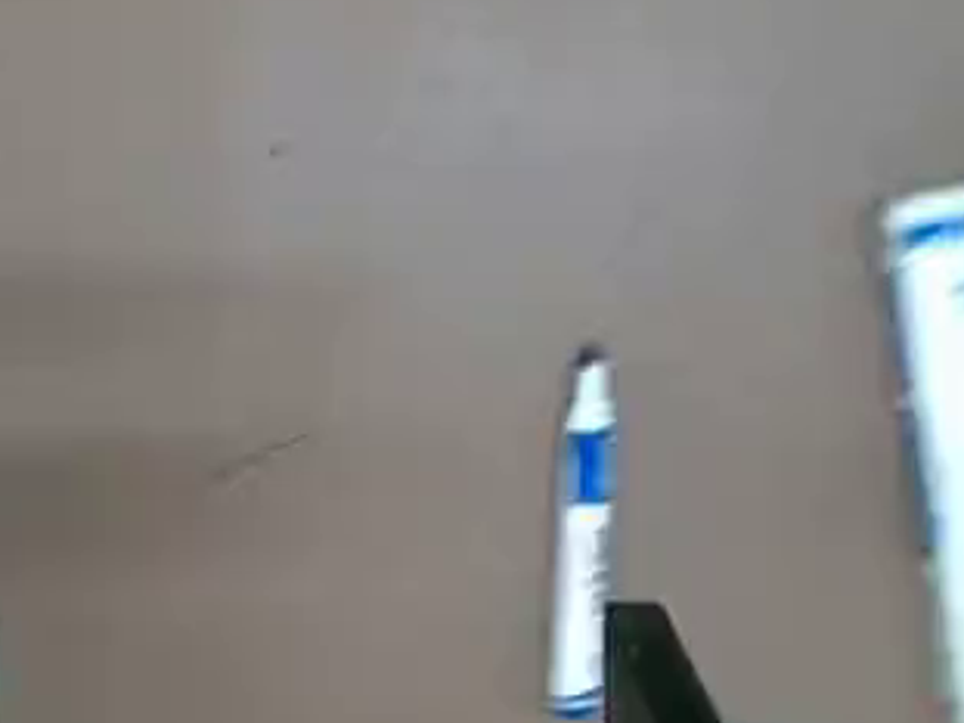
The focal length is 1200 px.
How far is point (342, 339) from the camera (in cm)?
44.5
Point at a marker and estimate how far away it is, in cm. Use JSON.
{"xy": [593, 414], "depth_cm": 45.1}
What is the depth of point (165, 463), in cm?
44.0
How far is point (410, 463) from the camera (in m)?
0.447
